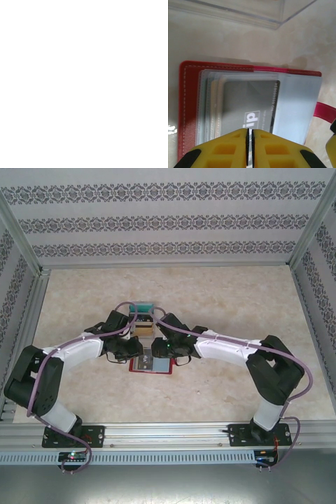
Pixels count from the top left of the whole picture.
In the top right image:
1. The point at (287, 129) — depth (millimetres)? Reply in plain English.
Seen from the camera, the point at (287, 129) lies at a depth of 153 millimetres.
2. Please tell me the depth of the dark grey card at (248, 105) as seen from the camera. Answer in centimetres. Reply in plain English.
The camera is separated from the dark grey card at (248, 105) by 11.5 centimetres.
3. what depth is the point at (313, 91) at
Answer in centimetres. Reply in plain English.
The z-distance from the camera to the point at (313, 91) is 16.0 centimetres.
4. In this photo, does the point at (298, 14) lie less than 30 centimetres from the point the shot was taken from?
yes
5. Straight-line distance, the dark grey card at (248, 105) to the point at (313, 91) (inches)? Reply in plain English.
In the real scene, the dark grey card at (248, 105) and the point at (313, 91) are separated by 3.4 inches, point to point.
